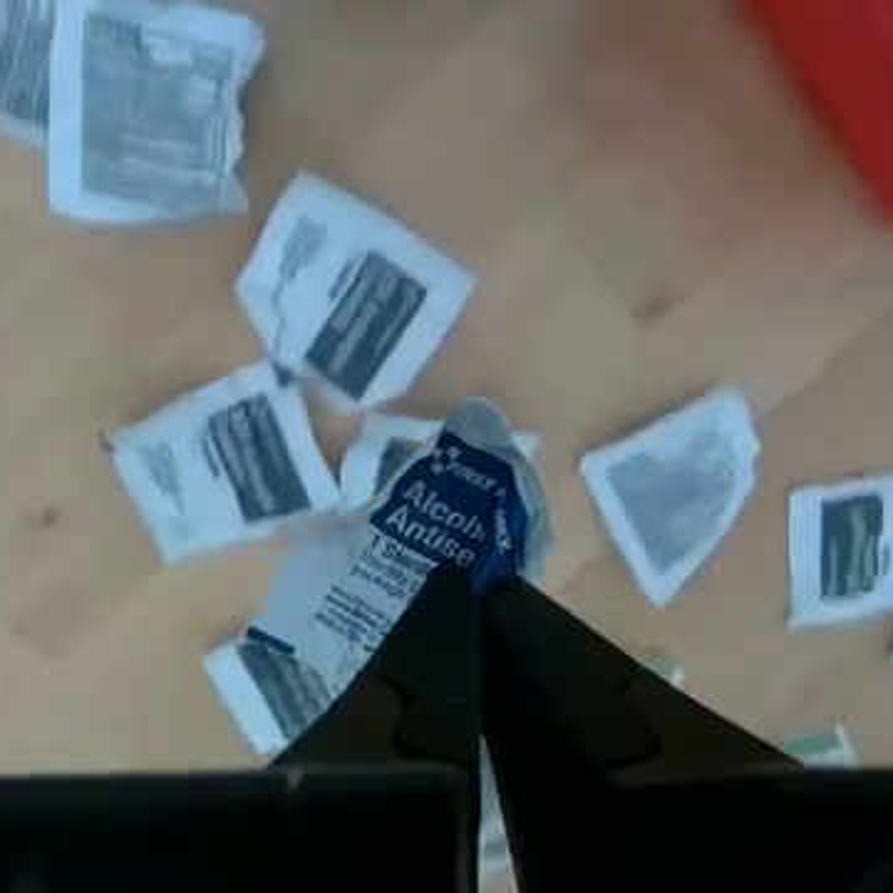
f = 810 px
Question: In image coordinates where y increases downward, which object has the bigger y value: the narrow white packet at (x=152, y=60) or the white alcohol pad packet at (x=219, y=462)?
(A) the white alcohol pad packet (B) the narrow white packet
Answer: A

Question: Between the narrow white packet at (x=152, y=60) and the image centre, which has the larger pixel x-coordinate, the centre or the object?
(A) the centre (B) the object
Answer: A

Question: After a vertical flip of this frame, where would the white alcohol pad packet at (x=219, y=462) appear: left or right?
(A) left (B) right
Answer: A

